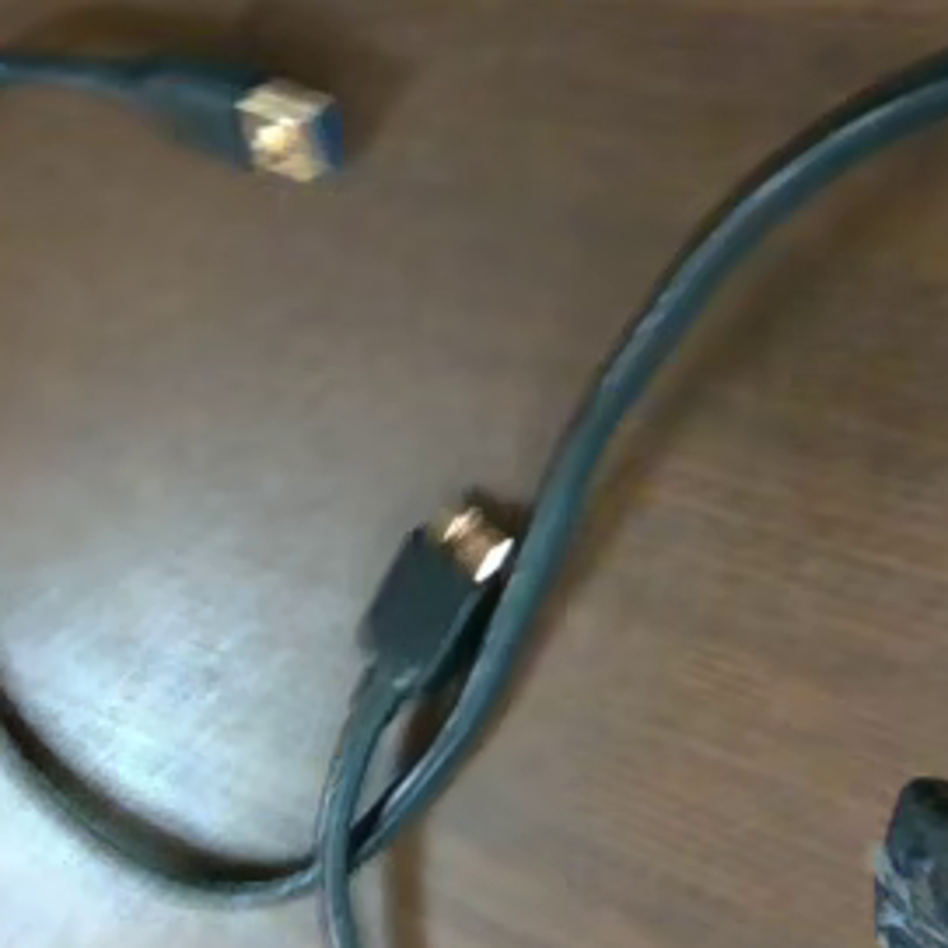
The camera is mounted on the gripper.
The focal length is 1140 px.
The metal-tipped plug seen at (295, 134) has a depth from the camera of 165mm.
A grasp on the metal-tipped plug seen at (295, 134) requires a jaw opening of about 14mm.
